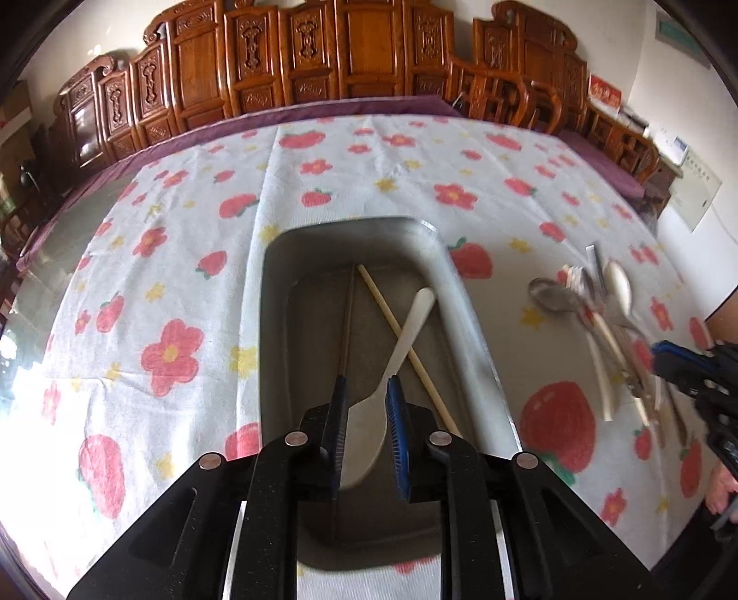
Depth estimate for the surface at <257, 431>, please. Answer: about 16.6 centimeters
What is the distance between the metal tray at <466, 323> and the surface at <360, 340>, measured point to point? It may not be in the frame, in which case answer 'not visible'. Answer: about 7.7 centimeters
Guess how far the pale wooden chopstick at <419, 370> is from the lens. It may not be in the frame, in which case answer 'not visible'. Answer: about 18.6 centimeters
